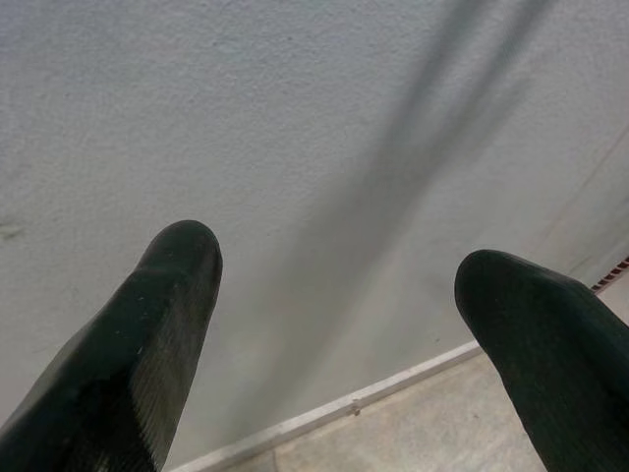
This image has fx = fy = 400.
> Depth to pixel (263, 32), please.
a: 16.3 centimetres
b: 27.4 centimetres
a
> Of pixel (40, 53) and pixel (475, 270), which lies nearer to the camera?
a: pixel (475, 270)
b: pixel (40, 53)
a
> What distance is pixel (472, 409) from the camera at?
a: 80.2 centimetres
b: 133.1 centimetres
a
